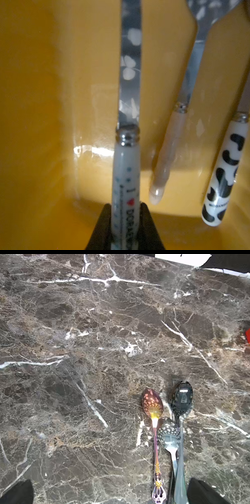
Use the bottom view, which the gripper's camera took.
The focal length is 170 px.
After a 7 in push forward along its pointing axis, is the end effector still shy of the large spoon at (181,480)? No.
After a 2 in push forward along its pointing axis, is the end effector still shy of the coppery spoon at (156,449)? Yes.
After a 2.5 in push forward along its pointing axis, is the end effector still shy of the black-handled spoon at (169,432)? Yes.
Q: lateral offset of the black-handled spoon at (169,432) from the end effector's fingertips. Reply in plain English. Relative to the jaws, the side-to-side position of the black-handled spoon at (169,432) is 0.102 m right.
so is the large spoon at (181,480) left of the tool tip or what No.
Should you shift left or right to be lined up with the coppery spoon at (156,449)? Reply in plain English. Relative to the gripper, the coppery spoon at (156,449) is on the right.
